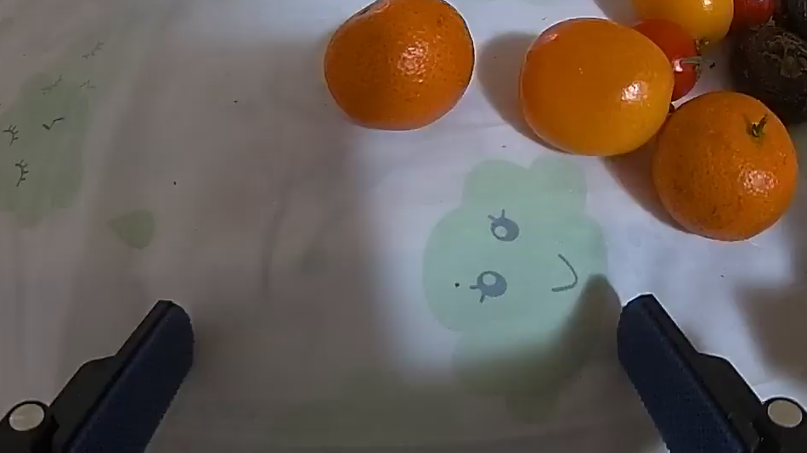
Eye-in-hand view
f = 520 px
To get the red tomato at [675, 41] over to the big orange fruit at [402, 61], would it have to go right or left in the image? Left.
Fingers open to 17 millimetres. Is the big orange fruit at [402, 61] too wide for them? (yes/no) Yes.
